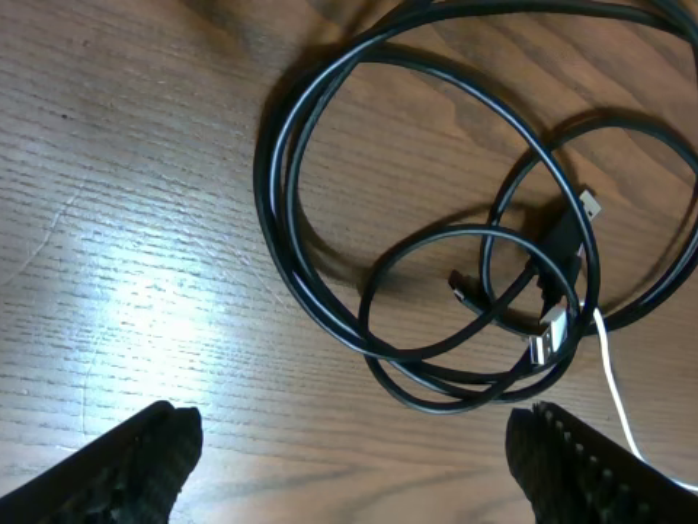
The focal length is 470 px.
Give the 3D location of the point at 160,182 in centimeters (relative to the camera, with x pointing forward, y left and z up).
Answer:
(16.0, 6.4, 2.7)

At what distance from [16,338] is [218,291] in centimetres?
7.3

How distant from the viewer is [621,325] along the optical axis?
0.828 ft

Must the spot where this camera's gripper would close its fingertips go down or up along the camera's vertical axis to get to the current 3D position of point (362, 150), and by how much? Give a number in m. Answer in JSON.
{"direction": "up", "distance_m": 0.075}

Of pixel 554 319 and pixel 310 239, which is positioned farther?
pixel 554 319

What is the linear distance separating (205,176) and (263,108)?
3.1 centimetres

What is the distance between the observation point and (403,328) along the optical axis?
220 millimetres

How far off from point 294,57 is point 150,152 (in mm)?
56

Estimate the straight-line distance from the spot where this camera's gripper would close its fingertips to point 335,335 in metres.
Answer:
0.10

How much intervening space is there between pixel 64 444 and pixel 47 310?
0.07 metres

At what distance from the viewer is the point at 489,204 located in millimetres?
200

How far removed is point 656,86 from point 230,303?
0.650 feet

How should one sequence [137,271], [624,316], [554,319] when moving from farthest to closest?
1. [624,316]
2. [554,319]
3. [137,271]

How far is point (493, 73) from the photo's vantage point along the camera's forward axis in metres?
0.17

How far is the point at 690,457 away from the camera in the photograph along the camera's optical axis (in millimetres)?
367

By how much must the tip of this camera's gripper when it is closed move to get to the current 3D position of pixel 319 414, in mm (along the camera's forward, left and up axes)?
(136, 15, -41)

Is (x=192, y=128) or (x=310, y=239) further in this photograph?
(x=310, y=239)

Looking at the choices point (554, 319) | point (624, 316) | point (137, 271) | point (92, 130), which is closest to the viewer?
point (92, 130)

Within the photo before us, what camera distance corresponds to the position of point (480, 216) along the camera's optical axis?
20.2 cm

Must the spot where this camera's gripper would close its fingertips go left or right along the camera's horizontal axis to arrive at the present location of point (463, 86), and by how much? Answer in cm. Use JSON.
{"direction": "right", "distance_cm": 4.1}

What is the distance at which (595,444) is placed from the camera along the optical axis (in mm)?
74

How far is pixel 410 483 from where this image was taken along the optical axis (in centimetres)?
28.0

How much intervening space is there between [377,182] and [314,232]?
0.03 meters

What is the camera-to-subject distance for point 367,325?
7.80 inches

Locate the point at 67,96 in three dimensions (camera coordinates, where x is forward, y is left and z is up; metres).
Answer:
(0.141, 0.084, 0.049)

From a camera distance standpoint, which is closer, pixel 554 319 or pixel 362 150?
pixel 362 150

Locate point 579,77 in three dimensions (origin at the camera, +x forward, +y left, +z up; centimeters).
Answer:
(18.3, -9.1, 7.2)
